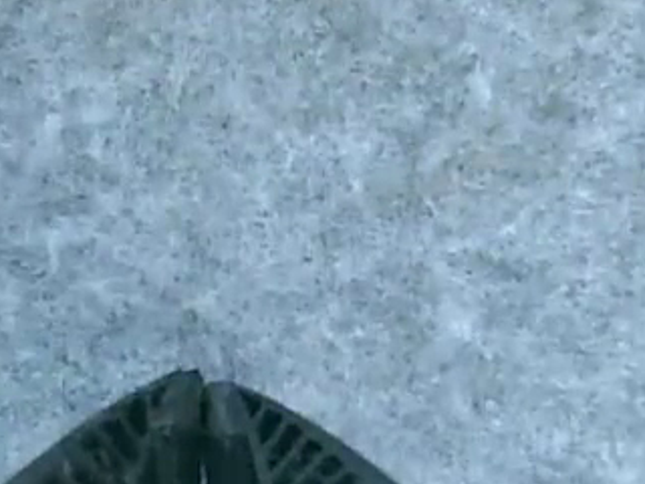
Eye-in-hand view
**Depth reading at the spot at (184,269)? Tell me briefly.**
It's about 5.9in away.

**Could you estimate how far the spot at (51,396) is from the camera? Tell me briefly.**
The depth is 5.9in.

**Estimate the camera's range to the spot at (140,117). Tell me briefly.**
Roughly 6.1in from the viewpoint.

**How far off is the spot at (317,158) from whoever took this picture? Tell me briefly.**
Approximately 6.0in.

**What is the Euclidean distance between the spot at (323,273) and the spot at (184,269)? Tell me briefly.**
Somewhere around 0.9in.

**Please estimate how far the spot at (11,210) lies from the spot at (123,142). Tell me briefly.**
Approximately 0.9in.

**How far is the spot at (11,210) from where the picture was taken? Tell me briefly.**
Its depth is about 6.0in.

